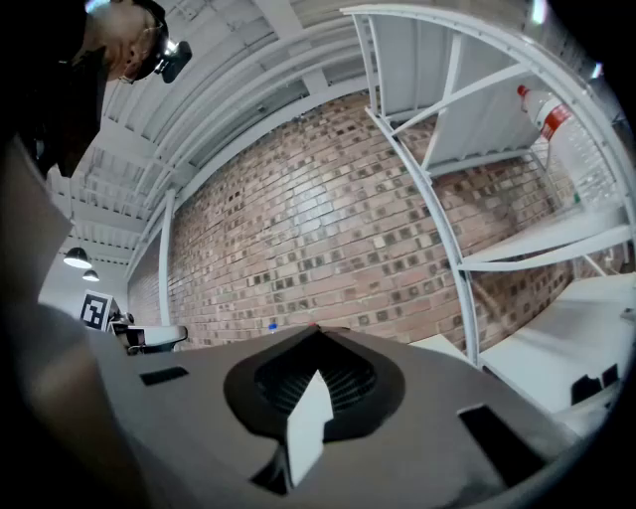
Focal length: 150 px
Question: how far the surface at column 302, row 258 from the surface at column 241, row 238
I need it in inches.
Answer: About 19 in, straight-line.

Question: how far the surface at column 253, row 222 from the surface at column 384, row 128
I need it in inches.
Answer: About 37 in, straight-line.

Question: how far the surface at column 294, row 120 from the surface at column 184, row 306
I need it in inches.
Answer: About 76 in, straight-line.

Question: Which is nearest the camera out of the surface at column 384, row 128 and the surface at column 294, row 120?
Answer: The surface at column 384, row 128 is closest.

Question: Pick the nearer of the surface at column 253, row 222 and the surface at column 302, row 258.
Answer: That's the surface at column 302, row 258.

Question: From this vantage point, how far off is the surface at column 184, row 306? I need it in inches.
Answer: Close to 44 in.

